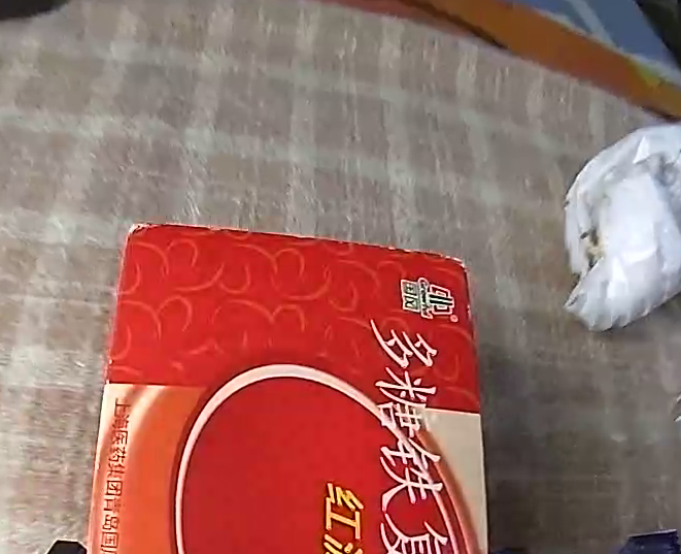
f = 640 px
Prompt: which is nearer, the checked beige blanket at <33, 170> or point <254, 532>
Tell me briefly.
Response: point <254, 532>

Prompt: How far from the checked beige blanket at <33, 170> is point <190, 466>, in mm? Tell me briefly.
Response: Straight line: 137 mm.

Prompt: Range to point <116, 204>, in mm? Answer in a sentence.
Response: It's roughly 194 mm from the lens.

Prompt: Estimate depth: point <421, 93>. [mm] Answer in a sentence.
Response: It's roughly 275 mm from the lens.

